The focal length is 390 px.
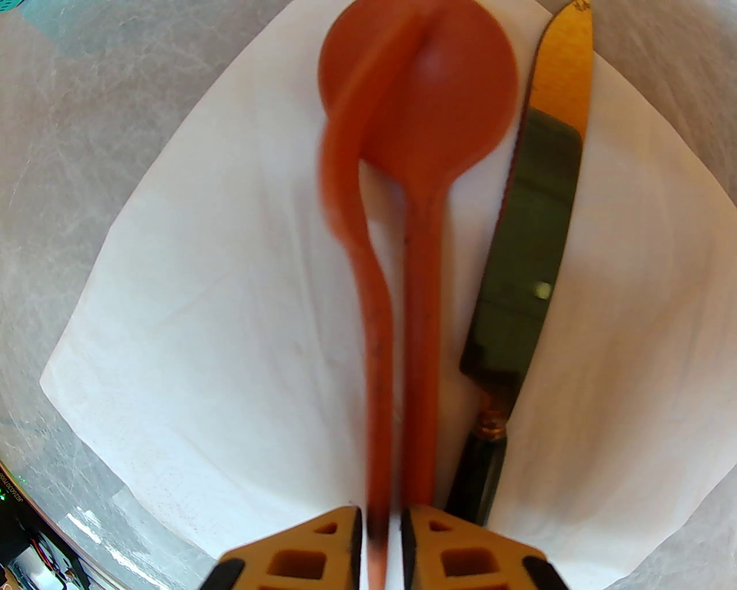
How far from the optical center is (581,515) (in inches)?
3.49

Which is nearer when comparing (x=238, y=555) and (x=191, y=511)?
(x=238, y=555)

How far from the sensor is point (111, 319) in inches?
4.11

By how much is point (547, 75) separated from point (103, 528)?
261 millimetres

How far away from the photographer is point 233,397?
10.0cm

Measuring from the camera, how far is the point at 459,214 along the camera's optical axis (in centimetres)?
7.9

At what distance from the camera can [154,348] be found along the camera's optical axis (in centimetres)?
10.2

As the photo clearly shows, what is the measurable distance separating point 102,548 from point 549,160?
0.907 ft

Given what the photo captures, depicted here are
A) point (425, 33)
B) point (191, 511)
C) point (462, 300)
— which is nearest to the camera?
point (425, 33)

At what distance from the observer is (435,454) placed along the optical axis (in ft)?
0.30

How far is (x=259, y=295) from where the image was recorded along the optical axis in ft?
0.30

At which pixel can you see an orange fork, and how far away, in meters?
(377, 345), 0.083 meters

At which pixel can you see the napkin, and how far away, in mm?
(230,345), 96 mm

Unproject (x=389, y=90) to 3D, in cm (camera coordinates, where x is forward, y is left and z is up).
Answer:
(6.8, -0.3, 4.6)

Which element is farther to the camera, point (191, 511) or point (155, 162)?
point (191, 511)

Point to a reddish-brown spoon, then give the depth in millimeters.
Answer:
[437,103], 67 millimeters

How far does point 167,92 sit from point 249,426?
102mm

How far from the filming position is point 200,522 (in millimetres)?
115

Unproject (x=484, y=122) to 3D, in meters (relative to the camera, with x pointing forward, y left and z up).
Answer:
(0.067, -0.022, 0.038)
